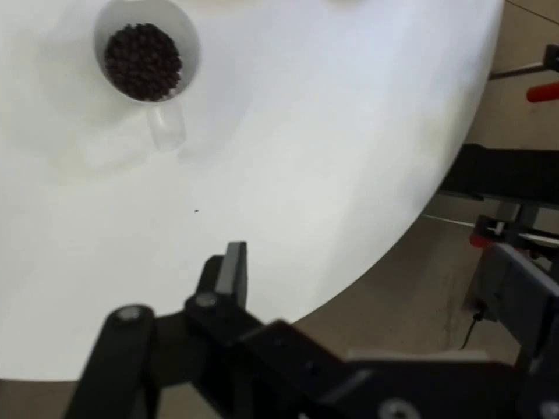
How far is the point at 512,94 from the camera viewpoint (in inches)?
60.11

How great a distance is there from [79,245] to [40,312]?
0.073 meters

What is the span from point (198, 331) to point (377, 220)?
429 millimetres

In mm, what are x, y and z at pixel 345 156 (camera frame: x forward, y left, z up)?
(493, -76, 62)

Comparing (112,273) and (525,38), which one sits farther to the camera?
(525,38)

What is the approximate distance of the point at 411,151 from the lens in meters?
0.521

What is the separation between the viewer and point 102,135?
40.8 centimetres

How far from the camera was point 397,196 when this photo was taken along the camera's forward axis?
20.48 inches

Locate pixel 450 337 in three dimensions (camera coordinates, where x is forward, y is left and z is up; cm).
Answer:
(158.2, -63.8, -47.8)

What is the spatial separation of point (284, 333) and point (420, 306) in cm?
154.2

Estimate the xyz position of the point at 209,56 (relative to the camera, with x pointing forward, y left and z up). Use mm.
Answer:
(433, 71, 155)

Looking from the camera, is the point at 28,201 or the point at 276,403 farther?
the point at 28,201

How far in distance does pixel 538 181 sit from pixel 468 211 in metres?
1.001

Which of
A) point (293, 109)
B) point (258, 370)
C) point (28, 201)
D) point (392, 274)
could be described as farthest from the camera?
point (392, 274)

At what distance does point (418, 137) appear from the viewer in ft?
1.714

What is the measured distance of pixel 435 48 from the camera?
51.8 centimetres

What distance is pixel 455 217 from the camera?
152.8 centimetres

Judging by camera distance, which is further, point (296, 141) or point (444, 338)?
point (444, 338)

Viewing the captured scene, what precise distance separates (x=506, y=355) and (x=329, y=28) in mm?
1627

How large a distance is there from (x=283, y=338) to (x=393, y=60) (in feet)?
1.562

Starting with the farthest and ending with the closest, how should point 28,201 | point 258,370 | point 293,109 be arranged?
point 293,109, point 28,201, point 258,370

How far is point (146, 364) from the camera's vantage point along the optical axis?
9.1cm

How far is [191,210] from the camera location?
1.455 ft
